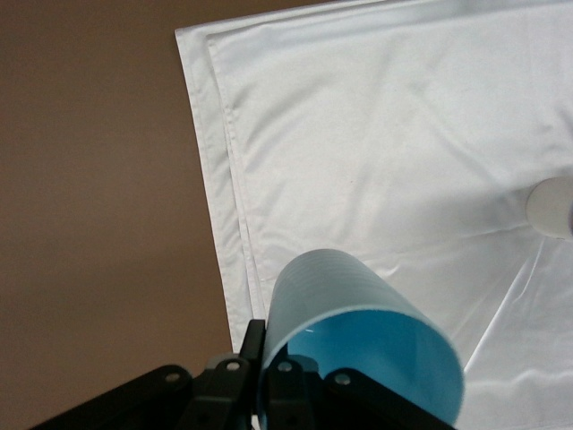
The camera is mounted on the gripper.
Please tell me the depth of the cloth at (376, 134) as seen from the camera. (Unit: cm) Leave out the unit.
49.7
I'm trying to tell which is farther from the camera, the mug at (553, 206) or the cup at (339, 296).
mug
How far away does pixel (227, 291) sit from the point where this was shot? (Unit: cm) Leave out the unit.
53.2
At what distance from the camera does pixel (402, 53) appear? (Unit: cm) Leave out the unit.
47.9
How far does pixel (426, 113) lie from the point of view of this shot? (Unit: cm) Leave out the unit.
49.2
